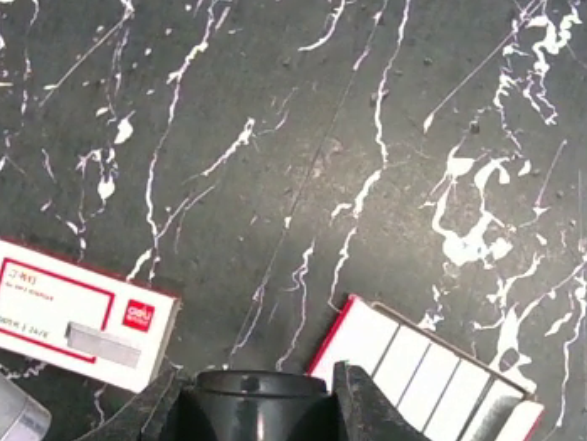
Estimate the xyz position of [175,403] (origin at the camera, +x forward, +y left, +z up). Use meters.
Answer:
(0.128, 0.021, -0.033)

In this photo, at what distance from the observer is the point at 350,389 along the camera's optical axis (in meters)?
0.126

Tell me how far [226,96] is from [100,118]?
0.156 feet

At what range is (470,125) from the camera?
0.272 metres

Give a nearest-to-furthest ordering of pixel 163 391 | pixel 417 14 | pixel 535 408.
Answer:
pixel 163 391 → pixel 535 408 → pixel 417 14

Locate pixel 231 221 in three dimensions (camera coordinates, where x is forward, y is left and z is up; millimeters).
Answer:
(273, 23, -1)

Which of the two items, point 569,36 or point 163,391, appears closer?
point 163,391

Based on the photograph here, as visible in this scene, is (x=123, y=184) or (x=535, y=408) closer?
(x=535, y=408)

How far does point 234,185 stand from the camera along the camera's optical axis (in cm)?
27.4

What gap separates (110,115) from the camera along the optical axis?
276 millimetres

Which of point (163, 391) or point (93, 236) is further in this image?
point (93, 236)

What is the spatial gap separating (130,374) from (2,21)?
0.458 feet

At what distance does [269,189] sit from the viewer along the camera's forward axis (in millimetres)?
273

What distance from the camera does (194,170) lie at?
27.4cm

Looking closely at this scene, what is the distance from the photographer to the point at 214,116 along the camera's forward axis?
27.5 centimetres

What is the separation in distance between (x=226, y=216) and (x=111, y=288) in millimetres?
49

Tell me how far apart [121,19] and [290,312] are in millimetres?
125

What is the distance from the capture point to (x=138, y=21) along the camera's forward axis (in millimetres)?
277

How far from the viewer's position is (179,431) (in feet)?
0.426

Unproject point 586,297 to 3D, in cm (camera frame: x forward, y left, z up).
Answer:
(26.8, -10.8, -2.8)

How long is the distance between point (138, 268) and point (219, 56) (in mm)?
84

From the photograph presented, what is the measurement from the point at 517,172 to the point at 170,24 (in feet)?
0.454

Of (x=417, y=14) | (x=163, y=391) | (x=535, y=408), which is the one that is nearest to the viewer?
(x=163, y=391)
